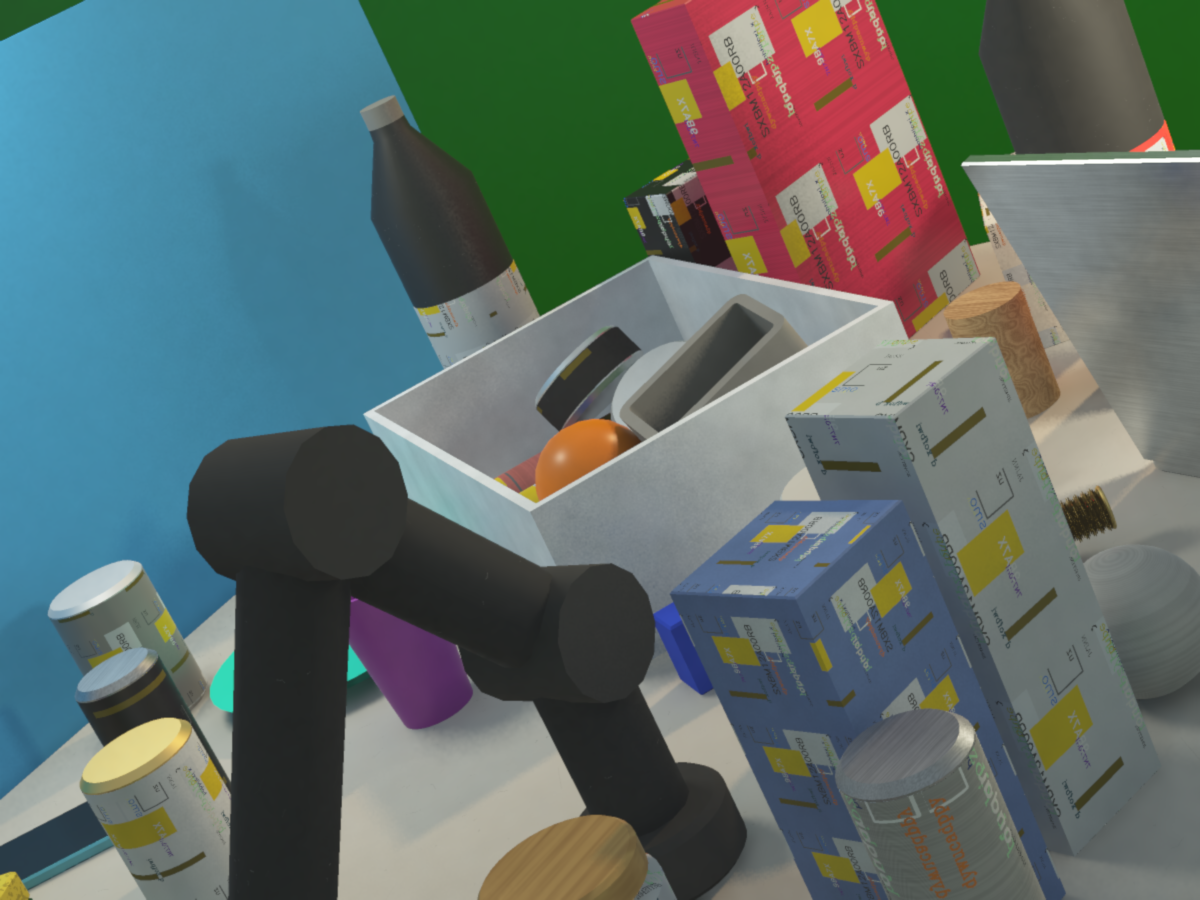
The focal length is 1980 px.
Is the can at pixel [587, 378] less than 60 centimeters away from where the picture was taken? Reply YES or NO. Answer: NO
Find the distance between the box at pixel [833, 667] and the camera. Answer: about 73.2 centimeters
Along the viewing direction, how far away is the ball at pixel [1150, 615]? Answer: about 88.4 centimeters
Can you tell how far the surface at [810, 751] is from the camera? Answer: about 76.4 centimeters
Please determine how far apart the ball at pixel [1150, 615] and the can at pixel [587, 378] are. Answer: about 59.7 centimeters
How far off is the surface at [744, 230] from whoever took this picture? Answer: about 143.0 centimeters
how far away is the surface at [255, 805] from the camera in this shot Answer: about 84.6 centimeters
Is the surface at [852, 149] nearer to the camera than the surface at [787, 473], or the other way round? Answer: the surface at [787, 473]
